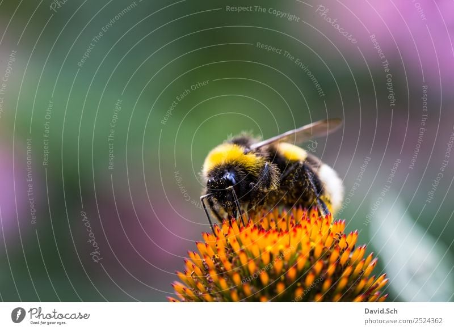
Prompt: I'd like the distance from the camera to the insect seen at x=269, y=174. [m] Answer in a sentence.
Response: Measured from the camera, the insect seen at x=269, y=174 is 0.090 m away.

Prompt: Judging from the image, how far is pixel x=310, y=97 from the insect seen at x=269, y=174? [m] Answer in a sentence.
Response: From pixel x=310, y=97 to the insect seen at x=269, y=174 it is 0.045 m.

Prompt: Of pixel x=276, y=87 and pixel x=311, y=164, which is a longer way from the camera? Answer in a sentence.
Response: Between pixel x=276, y=87 and pixel x=311, y=164, the greater distance from the camera belongs to pixel x=276, y=87.

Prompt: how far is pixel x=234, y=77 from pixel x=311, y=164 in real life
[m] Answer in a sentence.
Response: The 3D distance between pixel x=311, y=164 and pixel x=234, y=77 comes to 0.039 m.

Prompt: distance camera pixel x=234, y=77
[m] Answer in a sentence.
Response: In this image, the depth of pixel x=234, y=77 is roughly 0.131 m.

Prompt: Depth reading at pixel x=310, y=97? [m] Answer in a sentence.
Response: Relative to the camera, pixel x=310, y=97 sits at a depth of 0.132 m.

